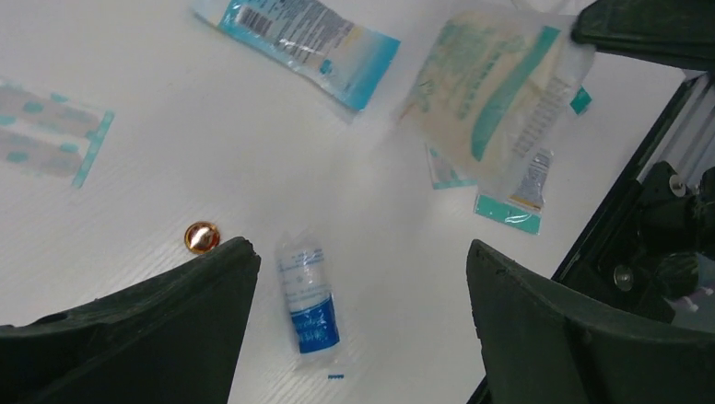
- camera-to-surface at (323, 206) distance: 14.0 inches
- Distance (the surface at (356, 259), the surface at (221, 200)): 4.9 inches
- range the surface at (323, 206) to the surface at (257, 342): 4.9 inches
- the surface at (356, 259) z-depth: 14.0 inches
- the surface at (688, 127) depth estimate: 21.2 inches
